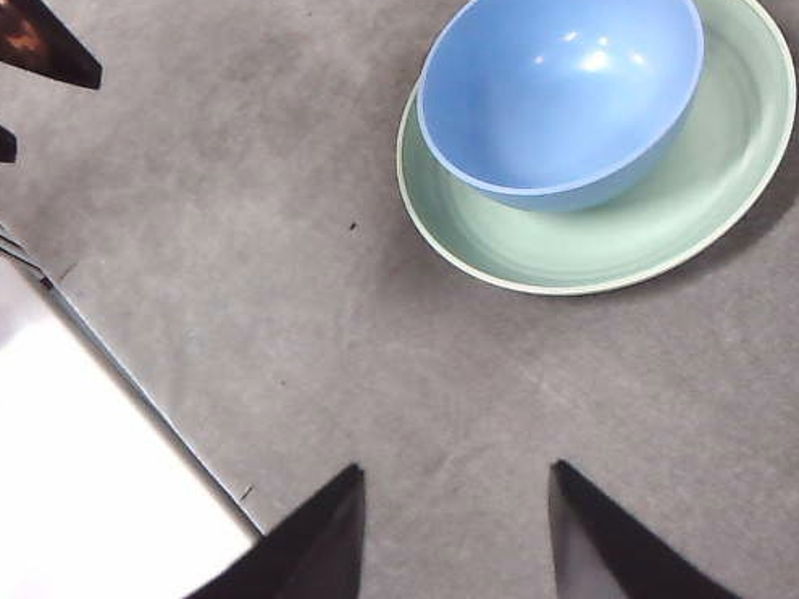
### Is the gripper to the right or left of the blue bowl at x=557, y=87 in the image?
left

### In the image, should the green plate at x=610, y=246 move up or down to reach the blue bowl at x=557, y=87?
up

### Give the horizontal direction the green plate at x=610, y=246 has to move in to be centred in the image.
left

